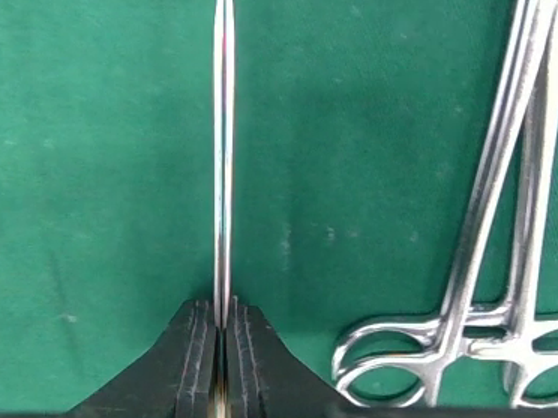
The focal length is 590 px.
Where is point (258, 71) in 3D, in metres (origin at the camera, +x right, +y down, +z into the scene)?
(-0.004, -0.028, 0.123)

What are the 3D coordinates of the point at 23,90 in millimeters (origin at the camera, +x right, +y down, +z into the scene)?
(-54, -25, 122)

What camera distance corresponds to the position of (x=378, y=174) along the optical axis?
13.4 cm

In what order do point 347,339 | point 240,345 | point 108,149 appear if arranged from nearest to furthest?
point 240,345 → point 108,149 → point 347,339

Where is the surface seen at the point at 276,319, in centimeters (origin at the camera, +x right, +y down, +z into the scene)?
(-0.1, 2.8, 15.0)

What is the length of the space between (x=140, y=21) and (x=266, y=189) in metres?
0.04

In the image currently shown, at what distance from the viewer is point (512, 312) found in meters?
0.15

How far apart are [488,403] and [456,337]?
27 millimetres

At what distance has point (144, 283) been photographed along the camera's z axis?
5.64 inches

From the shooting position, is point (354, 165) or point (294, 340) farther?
point (294, 340)

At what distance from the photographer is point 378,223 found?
0.14 metres

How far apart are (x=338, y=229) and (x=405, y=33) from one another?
1.77 inches

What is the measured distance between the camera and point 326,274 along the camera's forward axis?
0.474 feet

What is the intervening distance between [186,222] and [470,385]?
0.09 m

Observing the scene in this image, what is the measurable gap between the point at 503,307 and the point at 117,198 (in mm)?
97

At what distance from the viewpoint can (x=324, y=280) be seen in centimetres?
14.5

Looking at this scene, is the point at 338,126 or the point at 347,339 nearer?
the point at 338,126

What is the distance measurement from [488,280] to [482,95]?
0.05m

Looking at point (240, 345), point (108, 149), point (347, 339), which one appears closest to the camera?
point (240, 345)

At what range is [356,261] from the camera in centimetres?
14.3

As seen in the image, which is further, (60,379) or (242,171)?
(60,379)

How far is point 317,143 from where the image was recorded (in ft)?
0.43

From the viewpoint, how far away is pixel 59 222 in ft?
0.44
